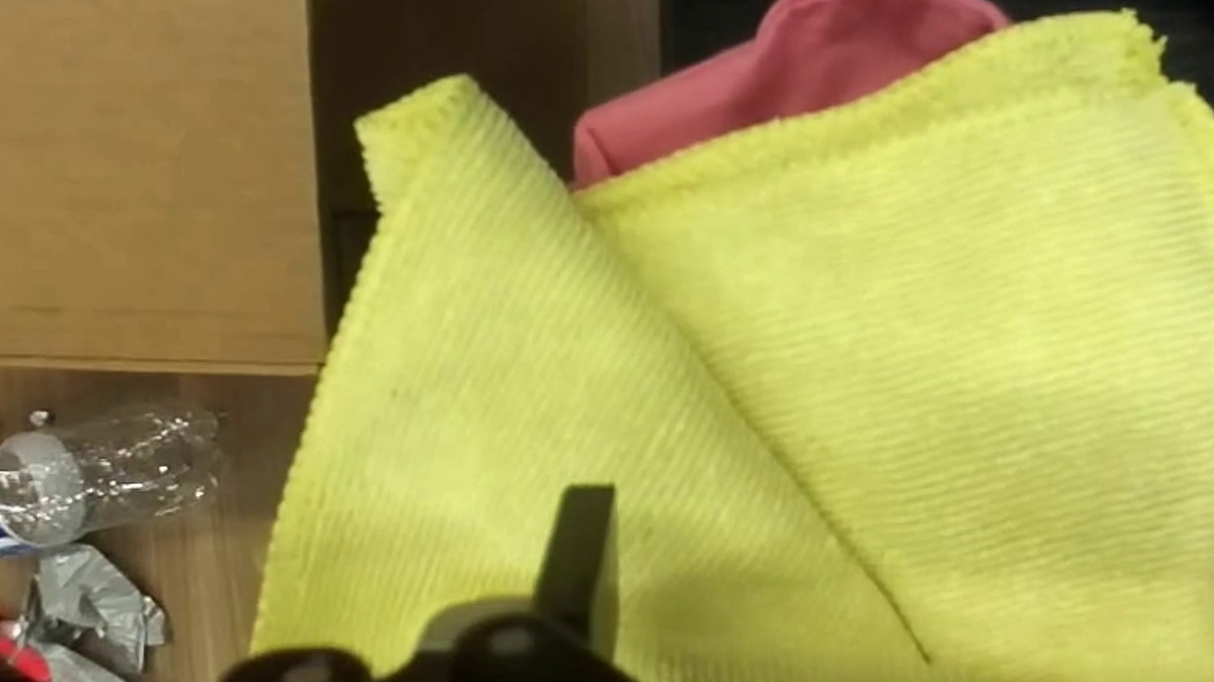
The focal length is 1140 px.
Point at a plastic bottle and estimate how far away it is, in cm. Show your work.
Pixel: (100, 475)
Edge pixels: (43, 429), (69, 542)
Size in pixels = √((69 − 43)² + (542 − 429)²) = 116 px
Real size ≈ 6.6 cm
Distance from the camera = focal length × real size / size in pixels = 1140 × 6.6 / 116 = 64.9 cm
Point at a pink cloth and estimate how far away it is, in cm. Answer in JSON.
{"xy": [855, 30], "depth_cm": 21.0}
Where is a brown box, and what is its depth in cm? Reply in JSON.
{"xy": [72, 7], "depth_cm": 33.3}
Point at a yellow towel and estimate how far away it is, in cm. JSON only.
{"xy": [912, 342], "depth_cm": 17.8}
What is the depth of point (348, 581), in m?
0.177
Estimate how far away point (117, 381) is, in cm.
66.3
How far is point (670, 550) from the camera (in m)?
0.172
